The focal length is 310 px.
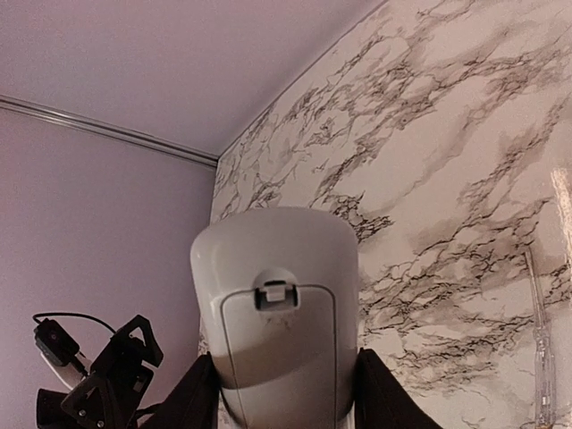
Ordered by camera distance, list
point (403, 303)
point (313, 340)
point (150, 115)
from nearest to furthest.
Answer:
point (313, 340)
point (403, 303)
point (150, 115)

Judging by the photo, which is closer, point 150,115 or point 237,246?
point 237,246

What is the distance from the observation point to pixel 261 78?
1.901 ft

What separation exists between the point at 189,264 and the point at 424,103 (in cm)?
68.8

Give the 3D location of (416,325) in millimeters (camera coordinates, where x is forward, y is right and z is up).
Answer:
(236, 119, -98)

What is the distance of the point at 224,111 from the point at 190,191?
0.892 ft

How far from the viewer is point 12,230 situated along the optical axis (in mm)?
552

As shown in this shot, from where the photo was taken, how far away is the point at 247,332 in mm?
70

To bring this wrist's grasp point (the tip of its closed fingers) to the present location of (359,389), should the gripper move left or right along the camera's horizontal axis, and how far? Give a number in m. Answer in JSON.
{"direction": "right", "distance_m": 0.023}

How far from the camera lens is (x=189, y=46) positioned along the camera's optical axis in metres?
0.501

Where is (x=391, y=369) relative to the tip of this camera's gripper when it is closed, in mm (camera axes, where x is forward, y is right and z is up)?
(150, 100, -92)

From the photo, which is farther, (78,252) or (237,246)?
(78,252)

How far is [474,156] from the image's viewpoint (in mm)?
222

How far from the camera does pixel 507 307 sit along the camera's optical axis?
17.2 centimetres

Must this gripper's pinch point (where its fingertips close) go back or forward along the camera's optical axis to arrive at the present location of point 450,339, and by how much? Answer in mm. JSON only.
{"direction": "forward", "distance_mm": 111}

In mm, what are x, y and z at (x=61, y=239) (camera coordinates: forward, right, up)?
(621, -533, -67)

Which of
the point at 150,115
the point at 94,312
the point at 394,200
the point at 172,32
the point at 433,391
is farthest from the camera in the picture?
the point at 150,115

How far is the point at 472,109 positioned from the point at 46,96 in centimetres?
90.0

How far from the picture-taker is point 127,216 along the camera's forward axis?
28.85 inches

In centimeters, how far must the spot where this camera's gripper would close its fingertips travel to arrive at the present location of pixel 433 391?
19.0

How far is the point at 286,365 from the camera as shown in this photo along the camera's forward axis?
71mm

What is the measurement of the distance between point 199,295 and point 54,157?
0.833m

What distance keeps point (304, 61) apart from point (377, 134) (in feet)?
0.915

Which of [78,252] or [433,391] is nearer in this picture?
[433,391]

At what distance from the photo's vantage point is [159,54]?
20.46 inches

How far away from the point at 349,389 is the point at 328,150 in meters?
0.360

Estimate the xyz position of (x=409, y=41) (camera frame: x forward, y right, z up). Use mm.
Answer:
(308, 156, 205)
